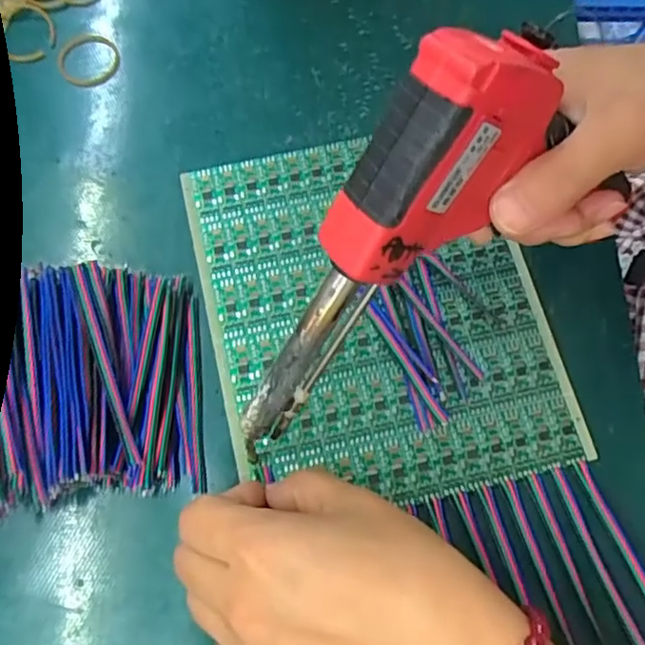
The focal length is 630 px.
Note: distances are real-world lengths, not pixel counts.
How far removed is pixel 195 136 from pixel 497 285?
0.18 meters

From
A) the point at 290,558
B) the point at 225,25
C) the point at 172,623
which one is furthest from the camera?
the point at 225,25

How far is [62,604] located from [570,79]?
0.29 metres

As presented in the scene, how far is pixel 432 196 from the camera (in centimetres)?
20.3

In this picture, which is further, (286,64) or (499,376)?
(286,64)

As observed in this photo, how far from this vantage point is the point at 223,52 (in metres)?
0.37

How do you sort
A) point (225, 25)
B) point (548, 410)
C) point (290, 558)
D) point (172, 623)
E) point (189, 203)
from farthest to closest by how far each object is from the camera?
point (225, 25) → point (189, 203) → point (548, 410) → point (172, 623) → point (290, 558)

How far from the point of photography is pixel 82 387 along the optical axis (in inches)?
10.90

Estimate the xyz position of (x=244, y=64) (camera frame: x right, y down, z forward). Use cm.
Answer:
(-4.5, -15.0, 36.4)

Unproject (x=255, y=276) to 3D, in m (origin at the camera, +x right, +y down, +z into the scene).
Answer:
(-0.034, -0.024, 0.321)

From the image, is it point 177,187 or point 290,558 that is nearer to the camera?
point 290,558

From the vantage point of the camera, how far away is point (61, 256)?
31.8cm

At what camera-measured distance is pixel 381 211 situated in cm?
20.3

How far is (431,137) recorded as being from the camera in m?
0.19

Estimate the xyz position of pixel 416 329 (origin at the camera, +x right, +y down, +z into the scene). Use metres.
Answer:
(0.047, 0.004, 0.311)

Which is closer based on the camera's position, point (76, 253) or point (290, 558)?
point (290, 558)

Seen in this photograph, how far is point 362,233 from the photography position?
0.683 ft

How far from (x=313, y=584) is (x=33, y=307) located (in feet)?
0.57

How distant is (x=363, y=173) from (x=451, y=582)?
14.0 centimetres

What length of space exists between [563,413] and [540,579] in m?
0.08

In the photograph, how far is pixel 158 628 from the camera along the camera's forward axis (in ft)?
0.89

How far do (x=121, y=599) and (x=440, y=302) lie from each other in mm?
203

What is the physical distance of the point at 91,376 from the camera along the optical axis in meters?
0.28
